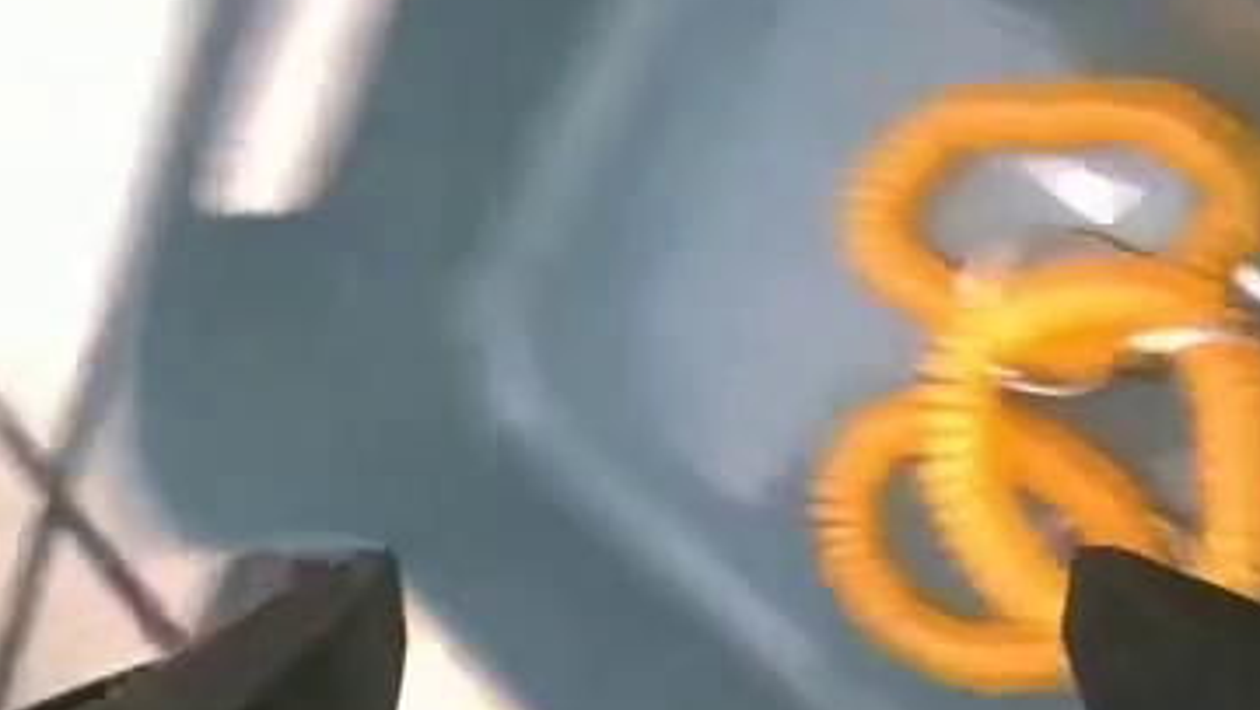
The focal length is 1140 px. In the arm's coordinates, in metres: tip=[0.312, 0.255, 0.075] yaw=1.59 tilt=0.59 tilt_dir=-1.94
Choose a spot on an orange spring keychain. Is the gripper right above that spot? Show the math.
Orange spring keychain: at (1055, 323)
Where the gripper would land: (925, 469)
Gap right in the image ~ 0.016 m
Gap up in the image ~ 0.022 m
Image right, in the arm's axes = (cos(yaw), sin(yaw)) = (cos(1.59), sin(1.59)) = (-0.019, 1.000)
Image up, in the arm's axes = (-sin(yaw), cos(yaw)) = (-1.000, -0.019)
Move = gap right * image right + gap up * image up = 0.016 * (-0.019, 1.000) + 0.022 * (-1.000, -0.019) = (-0.022, 0.016) m
Goal = tip + move = (0.312, 0.255) + (-0.022, 0.016) = (0.290, 0.271) m
Length of the move = sqrt((-0.022)**2 + 0.016**2) = 0.027 m
Lined up (within 0.02 m)? 0.027 >= 0.02, so no
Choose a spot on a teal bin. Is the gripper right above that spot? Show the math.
Teal bin: at (512, 365)
Where the gripper would land: (925, 469)
Gap right in the image ~ -0.085 m
Gap up in the image ~ 0.010 m
Image right, in the arm's axes = (cos(yaw), sin(yaw)) = (cos(1.59), sin(1.59)) = (-0.019, 1.000)
Image up, in the arm's axes = (-sin(yaw), cos(yaw)) = (-1.000, -0.019)
Move = gap right * image right + gap up * image up = -0.085 * (-0.019, 1.000) + 0.010 * (-1.000, -0.019) = (-0.008, -0.085) m
Goal = tip + move = (0.312, 0.255) + (-0.008, -0.085) = (0.304, 0.170) m
Length of the move = sqrt((-0.008)**2 + (-0.085)**2) = 0.085 m
Lined up (within 0.02 m)? 0.085 >= 0.02, so no
